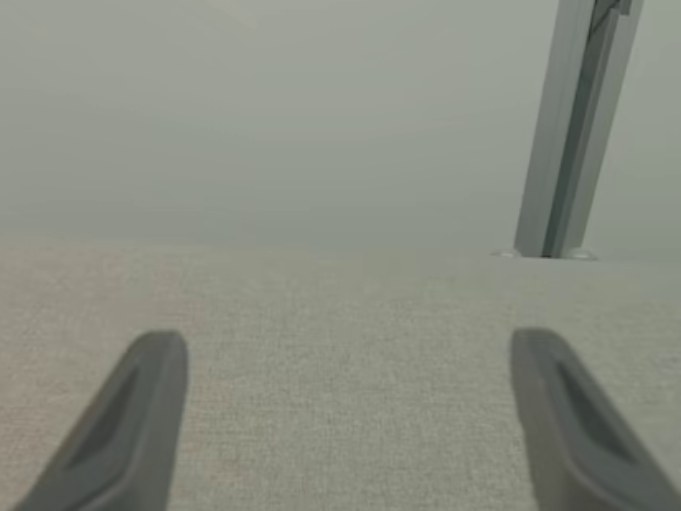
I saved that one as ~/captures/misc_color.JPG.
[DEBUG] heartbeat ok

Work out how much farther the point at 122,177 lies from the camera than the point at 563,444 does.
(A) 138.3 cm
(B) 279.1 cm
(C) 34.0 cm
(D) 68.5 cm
D
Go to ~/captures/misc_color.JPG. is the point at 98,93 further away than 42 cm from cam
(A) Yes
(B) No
A
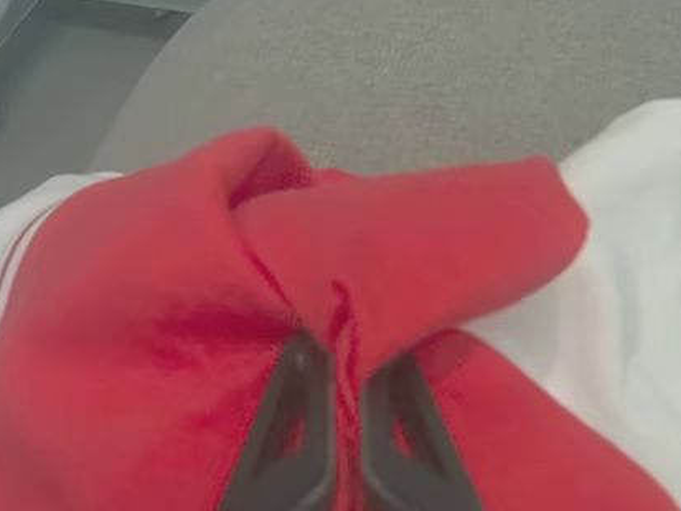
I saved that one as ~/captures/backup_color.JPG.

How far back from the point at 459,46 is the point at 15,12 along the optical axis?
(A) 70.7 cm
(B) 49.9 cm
B
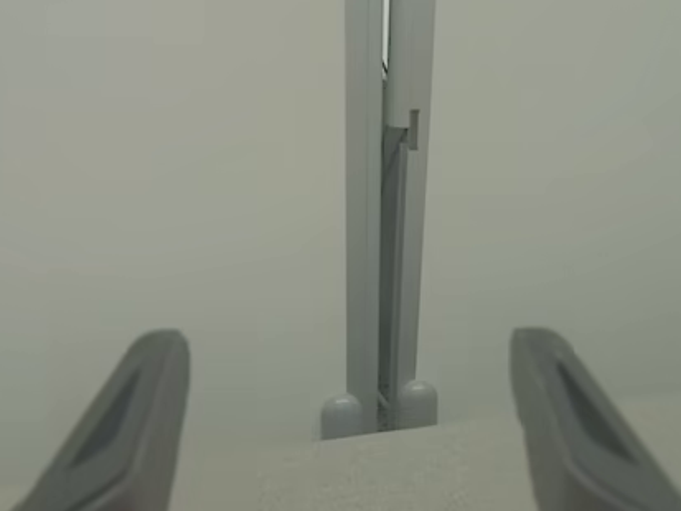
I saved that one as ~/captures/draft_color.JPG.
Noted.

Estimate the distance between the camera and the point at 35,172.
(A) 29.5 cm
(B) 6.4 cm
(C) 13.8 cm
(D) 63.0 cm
D
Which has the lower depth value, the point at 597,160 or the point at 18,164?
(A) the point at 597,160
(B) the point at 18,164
B
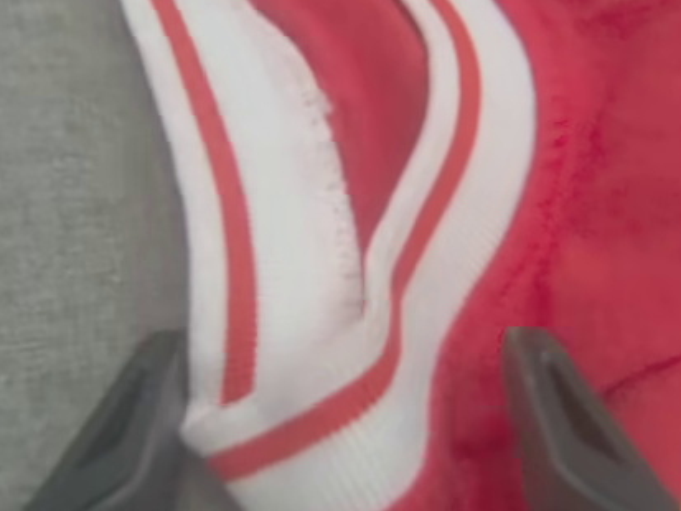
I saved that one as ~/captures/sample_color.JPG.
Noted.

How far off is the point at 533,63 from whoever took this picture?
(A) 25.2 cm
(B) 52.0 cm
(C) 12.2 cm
C
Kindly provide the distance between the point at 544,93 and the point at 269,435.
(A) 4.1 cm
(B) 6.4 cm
B
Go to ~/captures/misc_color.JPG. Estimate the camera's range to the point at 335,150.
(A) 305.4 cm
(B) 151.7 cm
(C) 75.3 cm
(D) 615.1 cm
C
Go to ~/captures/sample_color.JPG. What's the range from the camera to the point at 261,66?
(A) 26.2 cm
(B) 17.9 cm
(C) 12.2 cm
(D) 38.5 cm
C
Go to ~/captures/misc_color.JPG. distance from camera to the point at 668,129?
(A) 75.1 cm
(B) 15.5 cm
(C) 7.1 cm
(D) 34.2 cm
A
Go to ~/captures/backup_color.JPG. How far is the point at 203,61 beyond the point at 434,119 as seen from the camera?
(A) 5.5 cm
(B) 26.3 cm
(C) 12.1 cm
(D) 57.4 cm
A
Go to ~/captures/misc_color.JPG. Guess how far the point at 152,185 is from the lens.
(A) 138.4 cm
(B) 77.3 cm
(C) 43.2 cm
B
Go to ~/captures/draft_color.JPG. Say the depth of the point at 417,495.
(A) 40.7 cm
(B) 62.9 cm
A
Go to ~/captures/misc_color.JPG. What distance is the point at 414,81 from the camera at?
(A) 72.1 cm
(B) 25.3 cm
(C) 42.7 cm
A
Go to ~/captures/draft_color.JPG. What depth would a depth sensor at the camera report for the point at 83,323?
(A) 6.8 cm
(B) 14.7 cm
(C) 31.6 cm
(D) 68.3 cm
D
